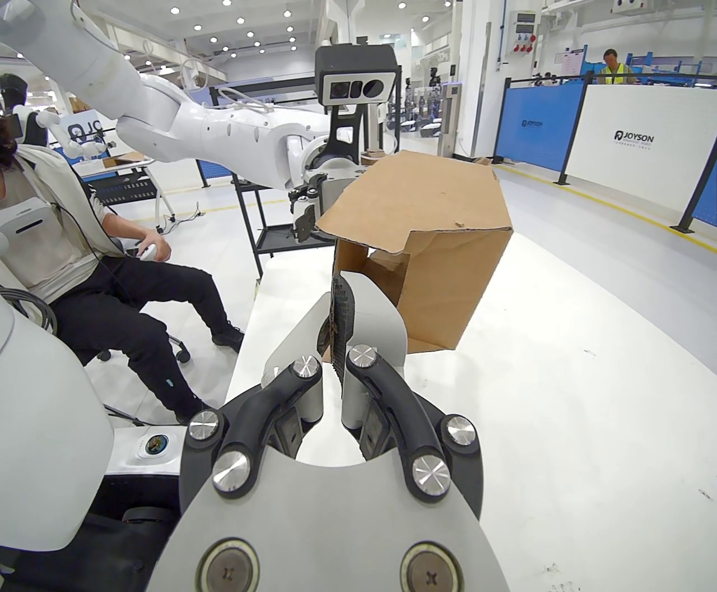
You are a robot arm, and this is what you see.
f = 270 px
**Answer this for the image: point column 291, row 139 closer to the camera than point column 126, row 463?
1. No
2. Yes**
2.

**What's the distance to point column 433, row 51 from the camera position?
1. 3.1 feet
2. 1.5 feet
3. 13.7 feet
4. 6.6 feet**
3.

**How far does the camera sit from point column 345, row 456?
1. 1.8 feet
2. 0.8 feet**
2.

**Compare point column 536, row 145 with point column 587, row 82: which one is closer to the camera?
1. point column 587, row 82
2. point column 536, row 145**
1.

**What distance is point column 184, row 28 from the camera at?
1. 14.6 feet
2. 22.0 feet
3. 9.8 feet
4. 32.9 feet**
1.

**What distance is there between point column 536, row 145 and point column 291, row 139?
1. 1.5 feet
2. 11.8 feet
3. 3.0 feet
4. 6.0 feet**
2.

